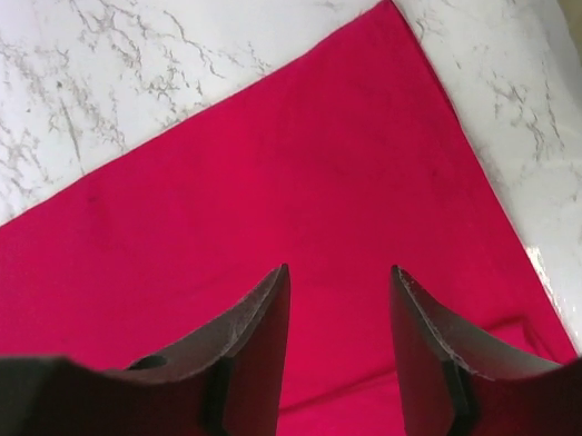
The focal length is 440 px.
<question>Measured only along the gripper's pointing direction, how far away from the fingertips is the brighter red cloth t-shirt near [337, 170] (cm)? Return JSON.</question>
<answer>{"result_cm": 12}</answer>
